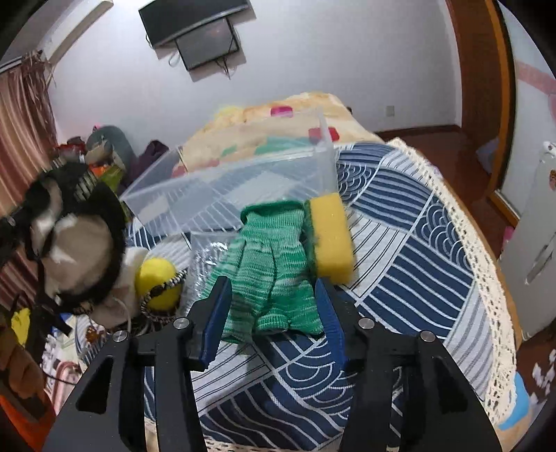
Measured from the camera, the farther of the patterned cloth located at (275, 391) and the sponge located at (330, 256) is the sponge.
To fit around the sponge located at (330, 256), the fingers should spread 3 cm.
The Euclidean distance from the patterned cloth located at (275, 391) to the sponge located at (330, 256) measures 9 cm.
